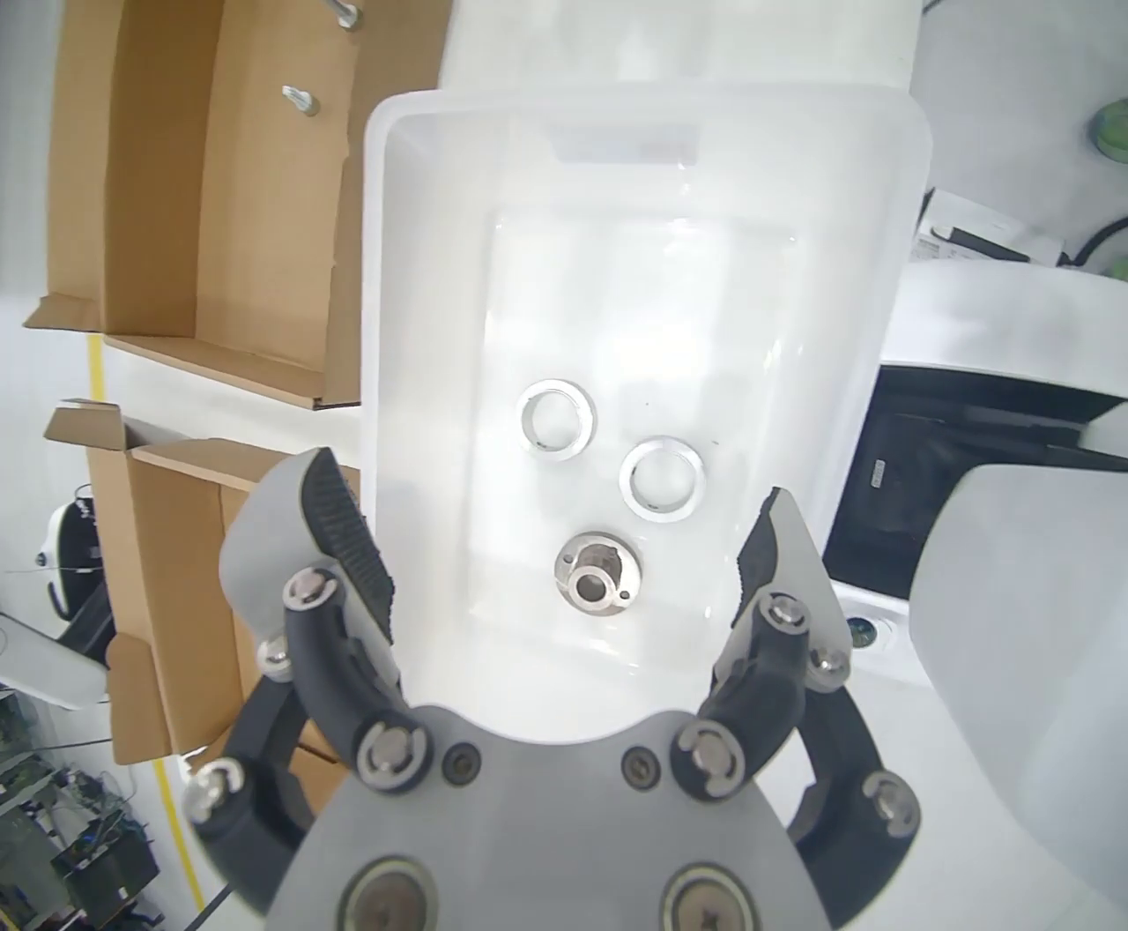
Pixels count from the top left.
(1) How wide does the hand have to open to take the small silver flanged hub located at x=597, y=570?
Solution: ~2.2 inches
